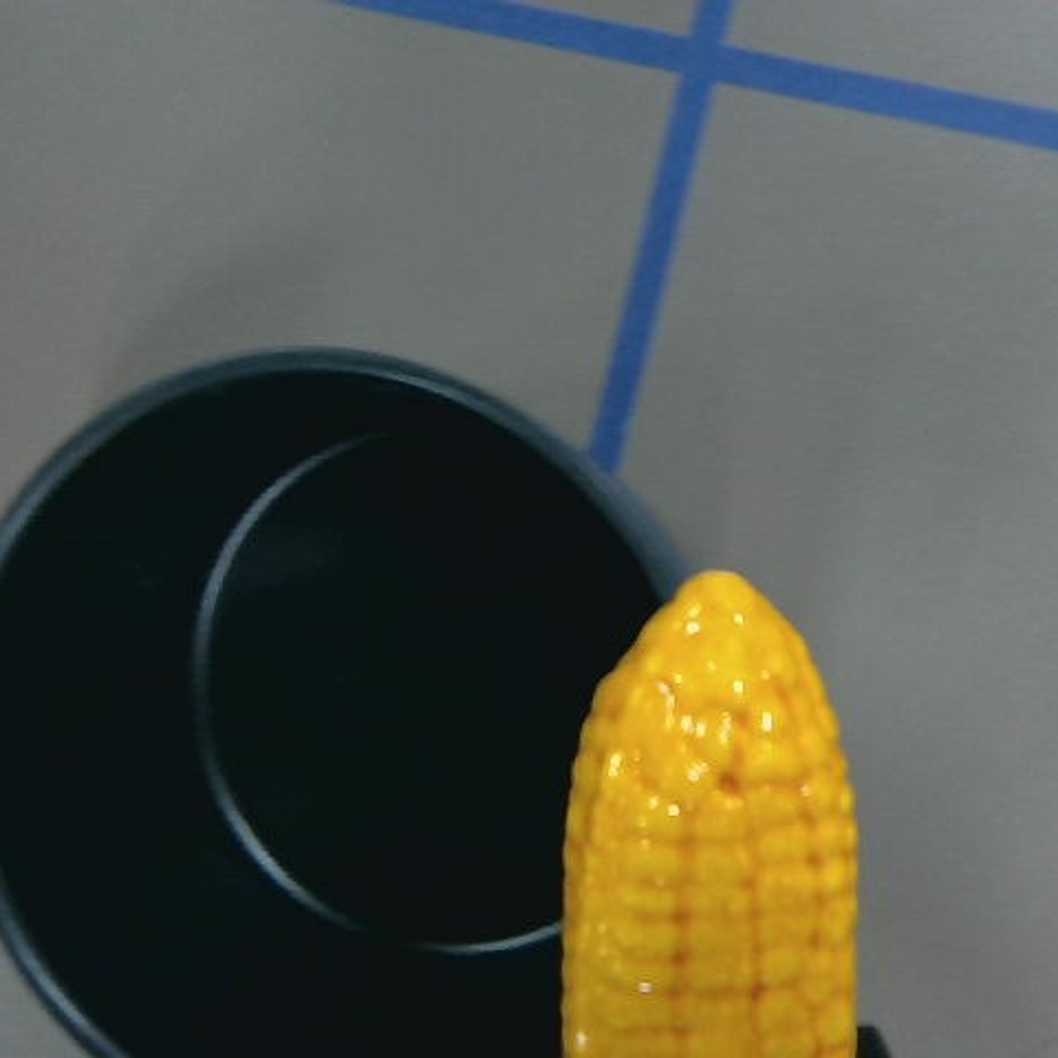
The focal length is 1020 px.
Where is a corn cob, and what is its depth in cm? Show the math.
Pixel: (710, 810)
Edges: (567, 814), (854, 814)
Span in the image = 854 - 567 = 287 px
Physical span ≈ 3.8 cm
Depth = focal length × physical span / span in the image = 1020 × 3.8 / 287 = 13.5 cm
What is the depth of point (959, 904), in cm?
28.0
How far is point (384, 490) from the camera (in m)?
0.284
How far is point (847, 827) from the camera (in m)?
0.133
